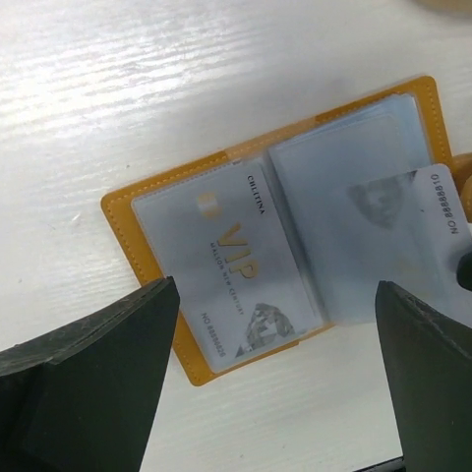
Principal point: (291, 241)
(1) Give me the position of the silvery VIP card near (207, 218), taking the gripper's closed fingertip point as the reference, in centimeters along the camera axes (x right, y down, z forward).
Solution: (-3.2, -2.6, 4.2)
